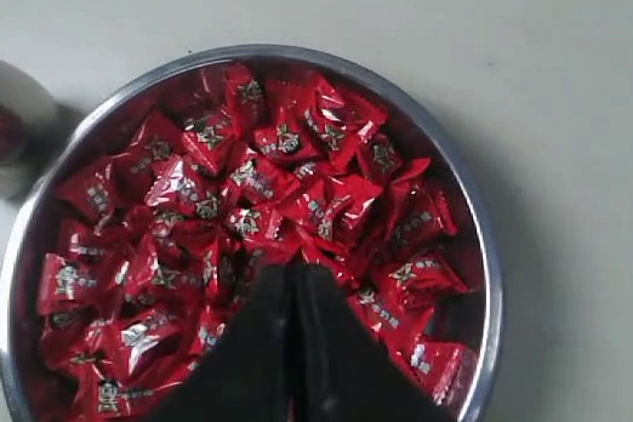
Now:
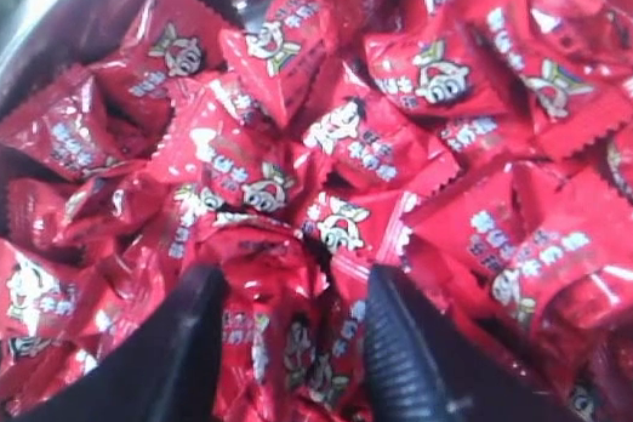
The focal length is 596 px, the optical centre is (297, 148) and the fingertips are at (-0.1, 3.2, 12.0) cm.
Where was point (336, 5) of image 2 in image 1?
[240, 116]
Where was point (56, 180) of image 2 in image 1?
[85, 220]
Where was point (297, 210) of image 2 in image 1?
[224, 218]
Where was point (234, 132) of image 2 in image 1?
[191, 176]
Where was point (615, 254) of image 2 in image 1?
[359, 196]
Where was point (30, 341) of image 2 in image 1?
[63, 316]
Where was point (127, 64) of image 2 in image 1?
[132, 154]
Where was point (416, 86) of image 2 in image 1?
[277, 146]
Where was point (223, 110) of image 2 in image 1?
[186, 167]
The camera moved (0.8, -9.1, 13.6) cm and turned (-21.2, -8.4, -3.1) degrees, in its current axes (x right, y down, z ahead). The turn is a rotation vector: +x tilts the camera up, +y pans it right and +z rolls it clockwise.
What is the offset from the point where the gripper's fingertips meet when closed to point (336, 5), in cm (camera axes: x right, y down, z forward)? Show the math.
Match in image 1: (240, 116)
Lens distortion: small
Without the rotation = (240, 116) rotated by (21.2, 8.4, 3.1) degrees = (336, -122)
Shift in y = -122 - 5 = -127 px
Pixels from centre = -122 - 148 = -270 px
Depth = (focal length * move down - pixels from centre * move ahead) / shift = (596 * (-9.1) - (-270) * 13.6) / (-127) = (-5423.6 - (-3672)) / (-127) = -1751.6 / (-127) = 13.8 cm
Right of the camera = (x - centre x) * depth / focal length = (336 - 297) * 13.8 / 596 = 0.9 cm
Down from the camera = (y - centre y) * depth / focal length = (5 - 148) * 13.8 / 596 = -3.3 cm
From the fingertips = (right, down, depth) - fingertips = (0.9, -3.3, 13.8) - (-0.1, 3.2, 12.0) = (1.0, -6.5, 1.8) cm
If I closed now, would that point be between the fingertips? no
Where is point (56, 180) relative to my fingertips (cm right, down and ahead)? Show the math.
Match in image 1: (85, 220)
Lens distortion: small
Without the rotation = (85, 220) rotated by (21.2, 8.4, 3.1) degrees = (178, -12)
Shift in y = -12 - 180 = -192 px
Pixels from centre = -12 - 148 = -160 px
Depth = (focal length * move down - pixels from centre * move ahead) / shift = (596 * (-9.1) - (-160) * 13.6) / (-192) = (-5423.6 - (-2176)) / (-192) = -3247.6 / (-192) = 16.9 cm
Right of the camera = (x - centre x) * depth / focal length = (56 - 297) * 16.9 / 596 = -6.8 cm
Down from the camera = (y - centre y) * depth / focal length = (180 - 148) * 16.9 / 596 = 0.9 cm
From the fingertips = (right, down, depth) - fingertips = (-6.8, 0.9, 16.9) - (-0.1, 3.2, 12.0) = (-6.7, -2.3, 4.9) cm
If I closed now, would that point be between the fingertips? no
